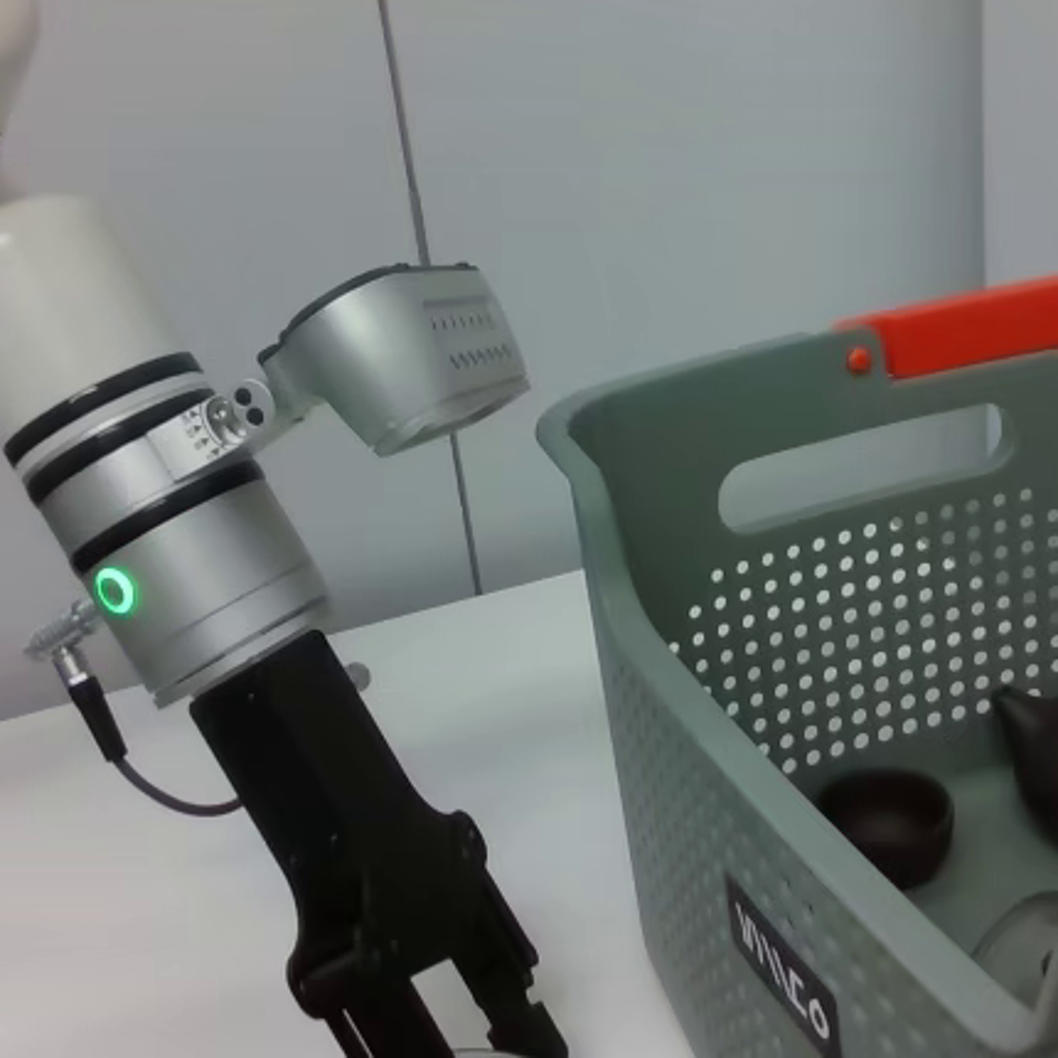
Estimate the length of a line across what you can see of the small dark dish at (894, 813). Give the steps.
Physical size ≈ 4.4 cm
Edges: (856, 774), (943, 860)
Size in the image = √((943 − 856)² + (860 − 774)²) = 122 px
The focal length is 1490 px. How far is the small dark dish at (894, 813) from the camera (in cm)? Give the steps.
Depth = focal length × physical size ÷ size in the image = 1490 × 4.4 ÷ 122 = 53.7 cm
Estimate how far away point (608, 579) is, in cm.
39.6
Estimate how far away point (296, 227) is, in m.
0.717
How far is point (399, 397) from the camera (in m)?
0.405
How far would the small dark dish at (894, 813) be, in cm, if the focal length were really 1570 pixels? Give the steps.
Depth = focal length × physical size ÷ size in the image = 1570 × 4.4 ÷ 122 = 56.6 cm
